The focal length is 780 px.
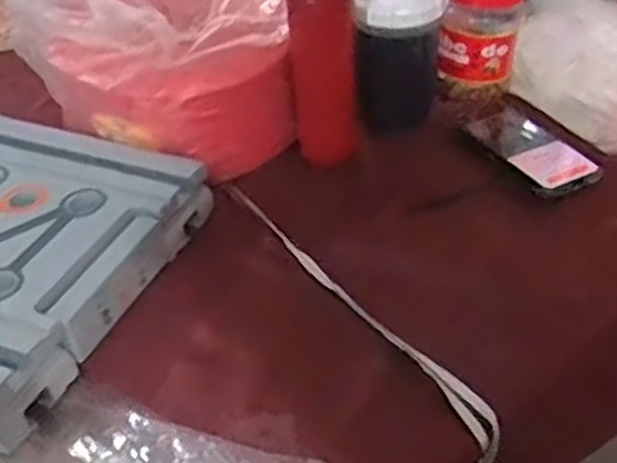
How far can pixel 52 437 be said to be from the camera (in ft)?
1.95

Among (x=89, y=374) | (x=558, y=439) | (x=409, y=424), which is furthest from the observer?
(x=558, y=439)

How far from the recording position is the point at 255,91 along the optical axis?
2.561ft

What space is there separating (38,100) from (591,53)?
2.281 feet

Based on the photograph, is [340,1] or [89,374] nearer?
[89,374]

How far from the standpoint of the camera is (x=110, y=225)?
680 mm

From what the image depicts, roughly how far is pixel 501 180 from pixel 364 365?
0.27 metres

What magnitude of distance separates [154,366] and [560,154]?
461 mm

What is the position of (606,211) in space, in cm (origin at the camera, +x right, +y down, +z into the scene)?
(28.7, -1.9, 73.9)

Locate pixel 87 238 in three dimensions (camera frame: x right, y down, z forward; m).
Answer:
(-0.187, 0.005, 0.670)

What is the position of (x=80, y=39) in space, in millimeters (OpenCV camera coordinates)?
(-216, -182, 741)

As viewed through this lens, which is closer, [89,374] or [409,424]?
[409,424]

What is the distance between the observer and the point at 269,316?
660mm

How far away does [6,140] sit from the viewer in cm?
80.9

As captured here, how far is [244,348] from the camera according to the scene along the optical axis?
64.0 cm

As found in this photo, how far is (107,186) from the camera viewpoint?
0.72 m

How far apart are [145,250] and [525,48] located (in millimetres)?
546

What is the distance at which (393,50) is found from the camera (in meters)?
0.80

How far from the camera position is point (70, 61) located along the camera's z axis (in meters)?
0.78

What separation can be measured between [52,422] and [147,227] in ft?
0.58

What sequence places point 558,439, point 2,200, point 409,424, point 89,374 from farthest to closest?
point 558,439 > point 2,200 > point 89,374 > point 409,424

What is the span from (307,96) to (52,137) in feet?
0.87

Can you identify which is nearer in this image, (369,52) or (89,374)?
(89,374)
